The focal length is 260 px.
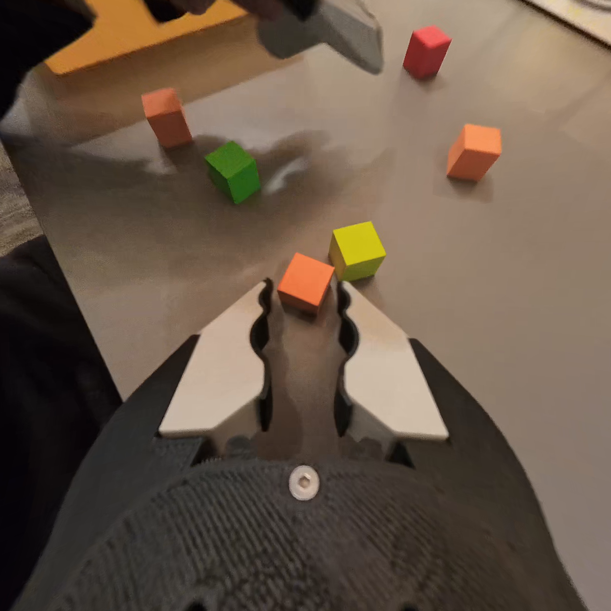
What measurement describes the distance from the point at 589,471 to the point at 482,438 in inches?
5.70

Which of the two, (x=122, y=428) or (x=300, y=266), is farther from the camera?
(x=300, y=266)

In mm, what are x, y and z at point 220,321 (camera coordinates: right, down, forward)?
(-33, 6, 99)

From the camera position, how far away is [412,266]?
178 mm

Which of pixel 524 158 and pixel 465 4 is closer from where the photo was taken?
pixel 524 158

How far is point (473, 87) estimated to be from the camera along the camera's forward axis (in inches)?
9.60

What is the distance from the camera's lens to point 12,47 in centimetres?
14.8

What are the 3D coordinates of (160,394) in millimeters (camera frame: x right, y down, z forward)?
(-40, 25, 71)

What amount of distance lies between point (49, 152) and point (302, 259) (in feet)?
0.759

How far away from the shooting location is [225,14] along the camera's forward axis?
0.265m

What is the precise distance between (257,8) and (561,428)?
0.290 metres

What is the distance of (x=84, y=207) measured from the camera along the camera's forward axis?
7.42 inches

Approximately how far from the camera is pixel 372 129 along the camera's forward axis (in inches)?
8.76

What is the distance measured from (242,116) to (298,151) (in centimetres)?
6.4

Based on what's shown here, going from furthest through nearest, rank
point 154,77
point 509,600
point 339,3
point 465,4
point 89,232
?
point 465,4
point 154,77
point 89,232
point 339,3
point 509,600

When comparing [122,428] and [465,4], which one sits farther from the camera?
[465,4]

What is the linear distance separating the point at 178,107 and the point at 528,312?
28.4 cm

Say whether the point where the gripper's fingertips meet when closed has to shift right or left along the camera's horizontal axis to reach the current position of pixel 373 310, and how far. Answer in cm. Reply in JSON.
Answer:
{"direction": "right", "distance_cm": 2.8}

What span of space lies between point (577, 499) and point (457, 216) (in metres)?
0.180

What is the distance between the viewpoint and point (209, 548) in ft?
0.137

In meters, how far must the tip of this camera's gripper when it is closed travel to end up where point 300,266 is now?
0.010

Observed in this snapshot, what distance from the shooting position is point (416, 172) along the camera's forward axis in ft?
0.680

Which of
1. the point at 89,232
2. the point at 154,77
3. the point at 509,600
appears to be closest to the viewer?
the point at 509,600

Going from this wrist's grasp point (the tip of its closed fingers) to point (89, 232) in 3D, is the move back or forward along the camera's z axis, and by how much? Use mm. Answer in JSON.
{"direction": "forward", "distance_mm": 29}

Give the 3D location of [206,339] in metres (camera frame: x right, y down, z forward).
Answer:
(-0.035, 0.012, 0.091)

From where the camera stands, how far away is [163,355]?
0.154 metres

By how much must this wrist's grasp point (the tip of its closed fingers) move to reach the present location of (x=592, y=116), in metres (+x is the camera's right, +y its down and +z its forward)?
(0.260, -0.157, 0.080)
